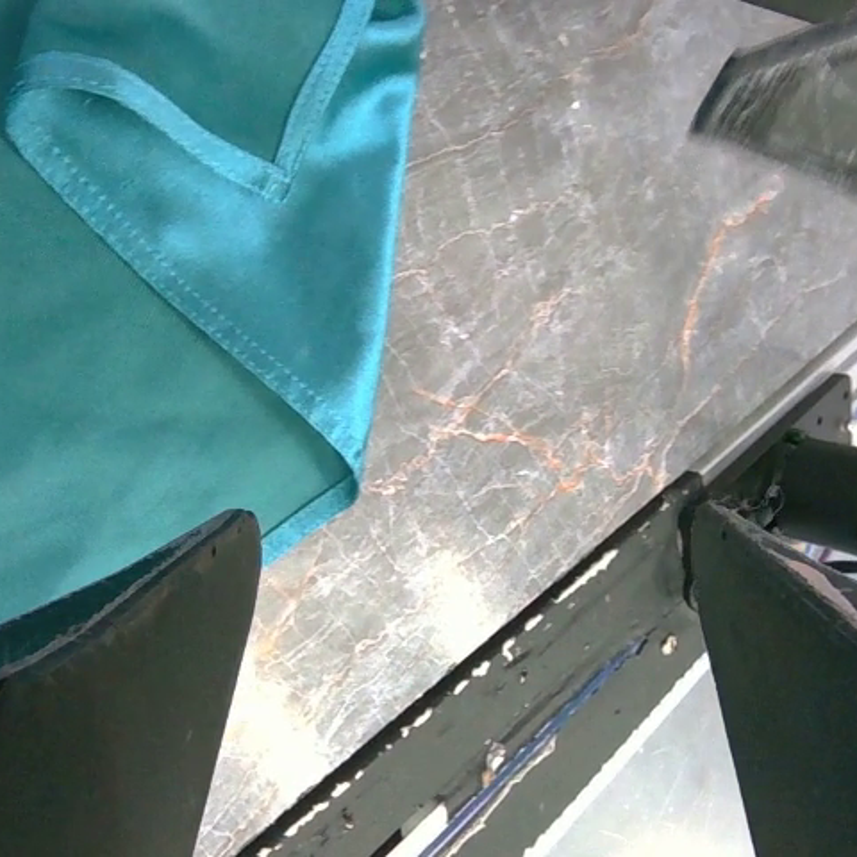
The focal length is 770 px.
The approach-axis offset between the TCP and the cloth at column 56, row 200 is 0.083 m.
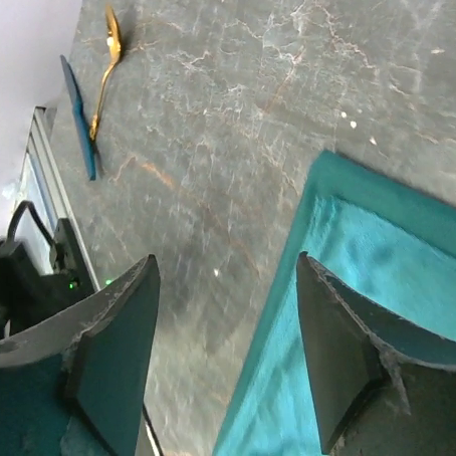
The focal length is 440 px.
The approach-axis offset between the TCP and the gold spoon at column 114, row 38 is 0.283 m.
